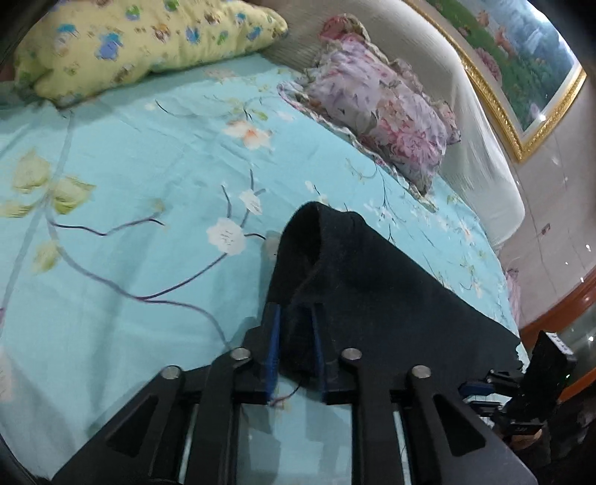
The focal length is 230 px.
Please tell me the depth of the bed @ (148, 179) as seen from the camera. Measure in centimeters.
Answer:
12.5
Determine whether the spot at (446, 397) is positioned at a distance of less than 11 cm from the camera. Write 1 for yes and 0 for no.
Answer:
1
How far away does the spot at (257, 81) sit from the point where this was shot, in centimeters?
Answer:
33.0
